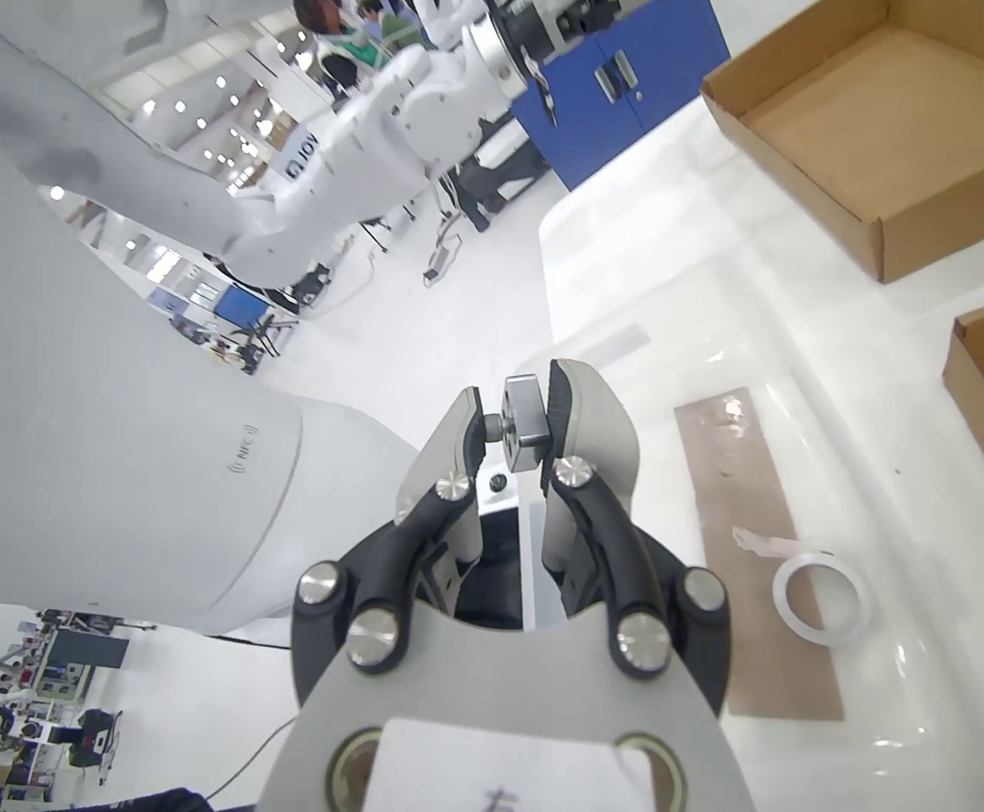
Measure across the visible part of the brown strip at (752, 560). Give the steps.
Actual size ≈ 21.5 cm
Edge pixels: (716, 396), (787, 718)
Size in pixels = √((787 − 716)² + (718 − 396)²) = 330 px
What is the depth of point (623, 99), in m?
1.02
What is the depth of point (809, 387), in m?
0.27
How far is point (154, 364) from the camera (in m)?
0.23
